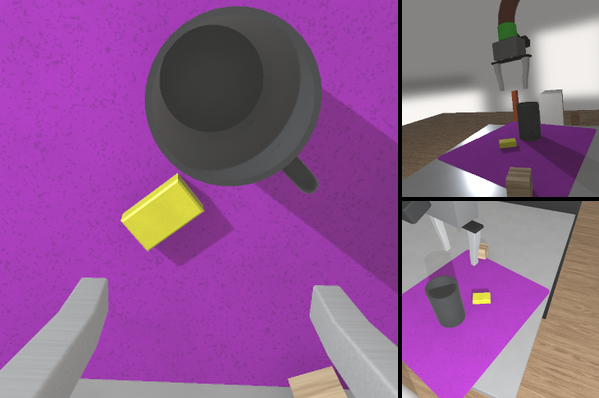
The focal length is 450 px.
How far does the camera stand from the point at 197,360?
36.6cm

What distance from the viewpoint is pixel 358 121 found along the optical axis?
0.307 meters

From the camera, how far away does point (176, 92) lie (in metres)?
0.290

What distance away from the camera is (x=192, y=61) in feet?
0.931

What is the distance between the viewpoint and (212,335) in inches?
14.10

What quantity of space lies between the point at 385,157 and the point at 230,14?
0.190 m

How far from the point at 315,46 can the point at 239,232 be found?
5.35 inches

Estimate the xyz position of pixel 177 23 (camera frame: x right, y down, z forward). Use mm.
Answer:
(-14, -110, 280)

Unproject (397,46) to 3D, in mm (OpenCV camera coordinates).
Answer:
(127, -98, 292)

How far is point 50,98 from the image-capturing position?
290 mm

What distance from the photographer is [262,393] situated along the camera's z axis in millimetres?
381

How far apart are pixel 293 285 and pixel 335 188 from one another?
82 mm

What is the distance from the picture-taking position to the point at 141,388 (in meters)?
0.373

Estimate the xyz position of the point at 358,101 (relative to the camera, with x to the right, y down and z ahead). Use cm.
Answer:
(10.6, -6.5, 30.3)

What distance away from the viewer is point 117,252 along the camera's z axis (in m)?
0.330
